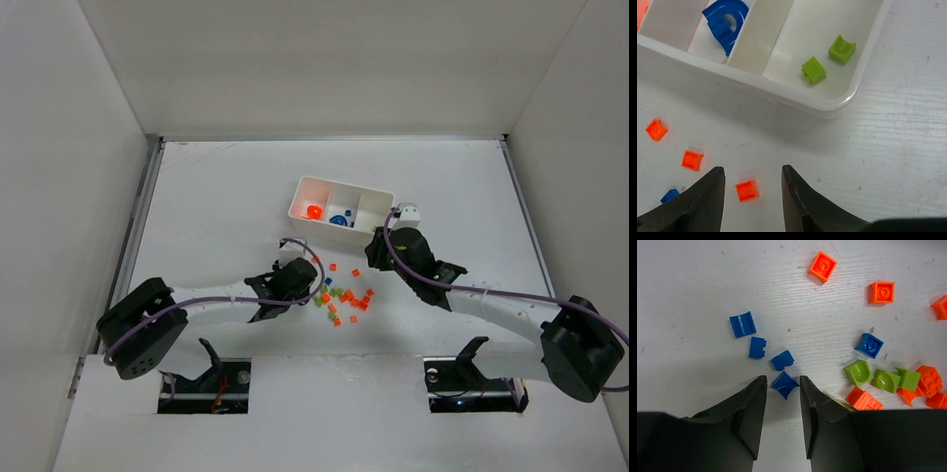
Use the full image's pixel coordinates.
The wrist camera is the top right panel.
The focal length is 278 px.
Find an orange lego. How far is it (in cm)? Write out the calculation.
Pixel: (748, 190)
Opposite edges: (736, 193), (757, 188)
Size in pixels = sqrt((757 - 736)^2 + (193 - 188)^2) = 22 px
Physical size: about 1.9 cm
Distance = focal length * physical size / size in pixels = 278 * 1.9 / 22 = 24.0 cm
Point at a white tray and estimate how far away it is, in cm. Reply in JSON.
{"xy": [817, 106], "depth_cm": 14.2}
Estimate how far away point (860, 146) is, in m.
0.223
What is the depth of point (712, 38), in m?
0.272
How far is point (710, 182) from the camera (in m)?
0.115
